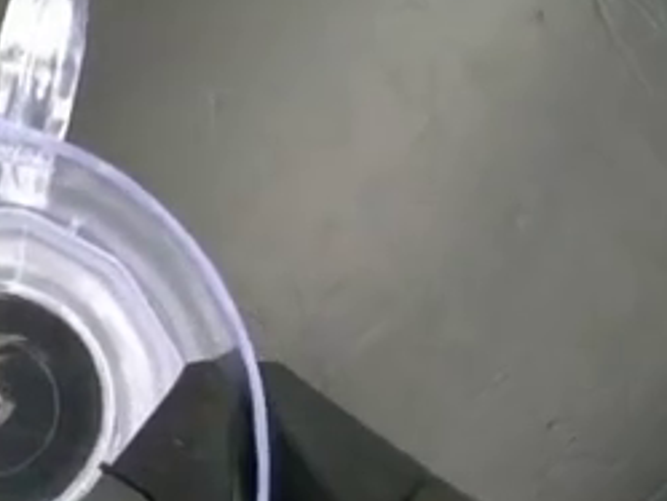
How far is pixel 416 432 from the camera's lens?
18.0 centimetres

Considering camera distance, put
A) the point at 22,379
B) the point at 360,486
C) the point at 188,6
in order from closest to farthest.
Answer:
the point at 360,486, the point at 22,379, the point at 188,6

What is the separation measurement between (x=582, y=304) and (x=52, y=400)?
0.111 metres

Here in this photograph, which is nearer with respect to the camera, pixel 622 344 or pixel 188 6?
pixel 188 6

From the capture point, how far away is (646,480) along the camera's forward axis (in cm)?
19.6

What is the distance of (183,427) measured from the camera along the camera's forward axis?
0.083 metres

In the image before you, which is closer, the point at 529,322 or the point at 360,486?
the point at 360,486

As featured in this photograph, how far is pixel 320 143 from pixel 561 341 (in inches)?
2.54

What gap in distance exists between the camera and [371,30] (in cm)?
18.5

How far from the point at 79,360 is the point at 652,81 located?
0.137 m

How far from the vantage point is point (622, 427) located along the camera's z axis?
0.195 metres

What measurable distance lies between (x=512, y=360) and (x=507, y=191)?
0.035 m

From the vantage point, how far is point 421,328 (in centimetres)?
18.3

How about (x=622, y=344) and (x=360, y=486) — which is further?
(x=622, y=344)

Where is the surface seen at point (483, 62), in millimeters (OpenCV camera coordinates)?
(30, -39, 193)

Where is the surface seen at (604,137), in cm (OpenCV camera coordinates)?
(5.6, -2.4, 20.0)

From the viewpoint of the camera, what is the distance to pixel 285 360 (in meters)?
0.173

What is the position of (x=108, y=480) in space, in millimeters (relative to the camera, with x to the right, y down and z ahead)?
(-19, 19, 71)

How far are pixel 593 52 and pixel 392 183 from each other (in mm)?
55

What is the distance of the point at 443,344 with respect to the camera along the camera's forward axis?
0.603 ft

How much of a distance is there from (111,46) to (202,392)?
9.6 cm

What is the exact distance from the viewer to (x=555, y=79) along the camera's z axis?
198 mm

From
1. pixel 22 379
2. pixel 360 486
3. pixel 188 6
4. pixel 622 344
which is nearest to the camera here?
pixel 360 486
